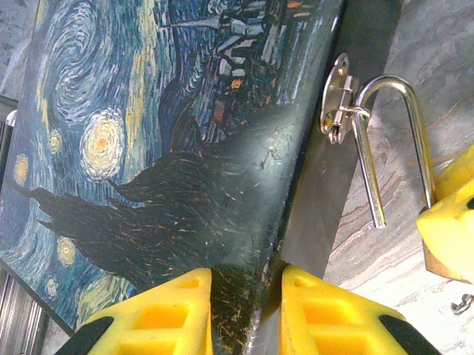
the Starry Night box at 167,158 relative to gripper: Left: 0.028 m; up: 0.033 m; forward: 0.028 m.
